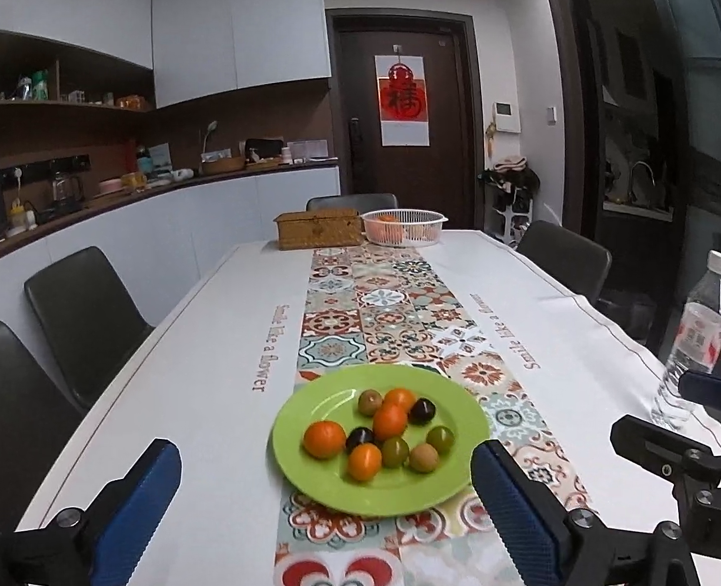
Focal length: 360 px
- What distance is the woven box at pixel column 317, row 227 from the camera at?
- Its depth is about 1.05 metres.
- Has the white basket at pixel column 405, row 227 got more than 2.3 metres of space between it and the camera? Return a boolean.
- false
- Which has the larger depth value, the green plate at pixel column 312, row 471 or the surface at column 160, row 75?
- Probably the surface at column 160, row 75.
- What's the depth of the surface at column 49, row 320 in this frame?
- About 0.68 metres.
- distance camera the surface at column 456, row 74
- 2.12 metres.
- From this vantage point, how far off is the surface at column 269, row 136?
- That's 2.02 metres.
